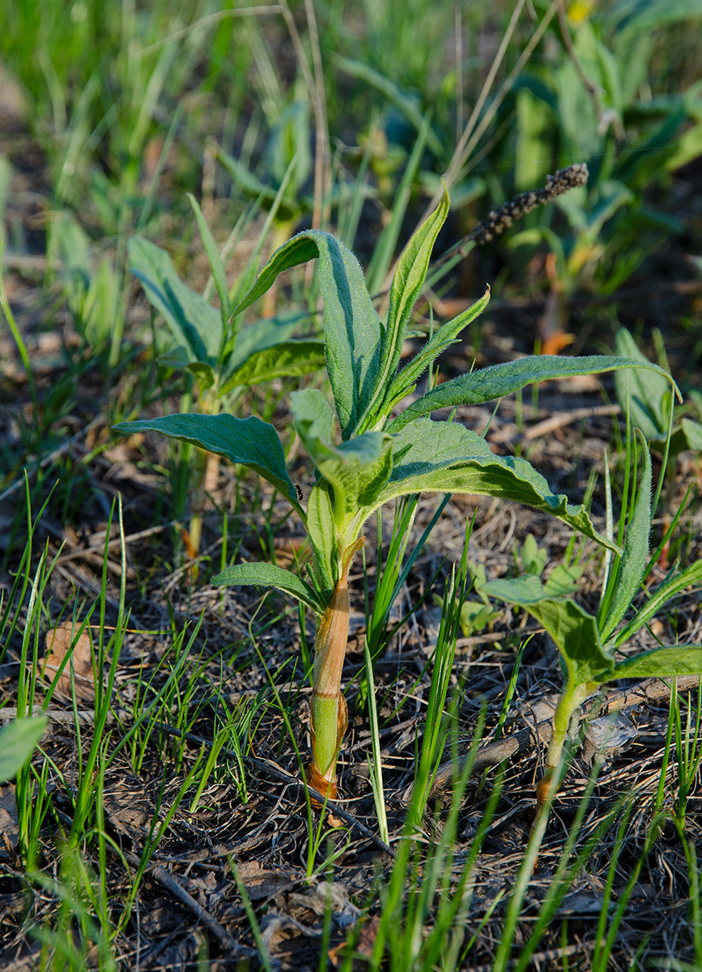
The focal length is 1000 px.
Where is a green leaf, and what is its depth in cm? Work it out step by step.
Position in the image: (512, 382)
Edges: (388, 427), (657, 364)
Size in the image = √((657 - 388)² + (427 - 364)²) = 276 px
Physical size ≈ 8.5 cm
Depth = focal length · physical size / size in the image = 1000 · 8.5 / 276 = 30.8 cm
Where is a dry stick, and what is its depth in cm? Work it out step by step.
Position in the image: (193, 907)
Edges: (125, 854), (250, 957)
Size in the image = √((250 - 125)² + (957 - 854)²) = 162 px
Physical size ≈ 5.2 cm
Depth = focal length · physical size / size in the image = 1000 · 5.2 / 162 = 32.1 cm
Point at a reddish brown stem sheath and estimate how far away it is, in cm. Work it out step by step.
Position in the image: (330, 684)
Edges: (321, 792), (352, 543)
Size in the image = √((352 - 321)² + (792 - 543)²) = 251 px
Physical size ≈ 8.3 cm
Depth = focal length · physical size / size in the image = 1000 · 8.3 / 251 = 33.1 cm
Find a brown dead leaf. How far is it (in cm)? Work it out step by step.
Position in the image: (76, 660)
Edges: (61, 624), (78, 701)
Size in the image = √((78 - 61)² + (701 - 624)²) = 79 px
Physical size ≈ 3.2 cm
Depth = focal length · physical size / size in the image = 1000 · 3.2 / 79 = 40.5 cm
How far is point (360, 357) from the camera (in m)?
0.329
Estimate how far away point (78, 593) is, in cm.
44.2
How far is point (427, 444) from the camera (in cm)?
32.5
